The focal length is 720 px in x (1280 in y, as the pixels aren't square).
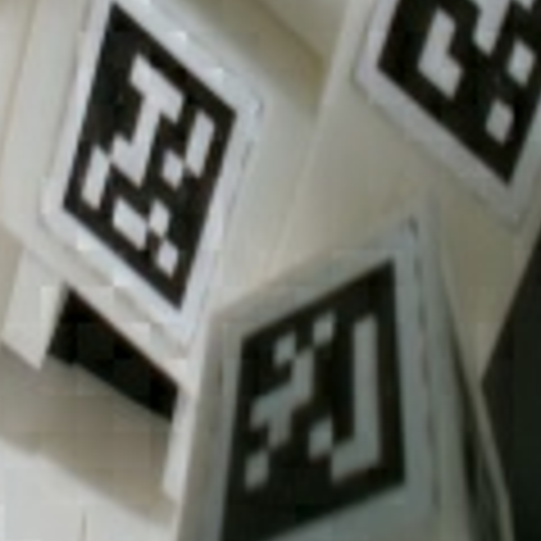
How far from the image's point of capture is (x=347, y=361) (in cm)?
8.7

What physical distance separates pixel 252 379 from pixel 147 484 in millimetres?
125

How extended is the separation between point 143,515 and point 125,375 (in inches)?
1.26

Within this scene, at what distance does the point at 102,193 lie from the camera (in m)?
0.11

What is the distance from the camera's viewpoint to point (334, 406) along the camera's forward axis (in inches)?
3.33

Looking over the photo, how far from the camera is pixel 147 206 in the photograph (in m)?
0.11

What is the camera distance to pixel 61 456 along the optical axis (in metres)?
0.21

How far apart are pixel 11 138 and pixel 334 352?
0.188ft

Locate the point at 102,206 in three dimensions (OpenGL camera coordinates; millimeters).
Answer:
(-27, 6, -114)

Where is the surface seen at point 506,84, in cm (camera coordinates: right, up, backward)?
(3.4, 1.5, -10.4)

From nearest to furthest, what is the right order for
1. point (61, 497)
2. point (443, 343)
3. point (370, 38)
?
point (443, 343) → point (370, 38) → point (61, 497)

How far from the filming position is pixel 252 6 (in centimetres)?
11.1

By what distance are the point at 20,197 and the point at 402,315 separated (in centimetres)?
6.4

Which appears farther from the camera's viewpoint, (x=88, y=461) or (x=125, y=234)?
(x=88, y=461)

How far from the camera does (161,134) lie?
11.1cm

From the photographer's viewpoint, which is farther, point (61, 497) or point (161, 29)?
point (61, 497)

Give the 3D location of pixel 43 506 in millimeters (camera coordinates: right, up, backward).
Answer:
(-65, -38, -205)

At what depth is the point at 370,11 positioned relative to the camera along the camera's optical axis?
0.341 feet

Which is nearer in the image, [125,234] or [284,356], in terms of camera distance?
[284,356]

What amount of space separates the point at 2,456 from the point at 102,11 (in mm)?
121

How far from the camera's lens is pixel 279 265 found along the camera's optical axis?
0.11 m

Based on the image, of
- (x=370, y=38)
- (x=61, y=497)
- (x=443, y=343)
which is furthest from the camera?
(x=61, y=497)

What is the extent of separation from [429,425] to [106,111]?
0.06 meters
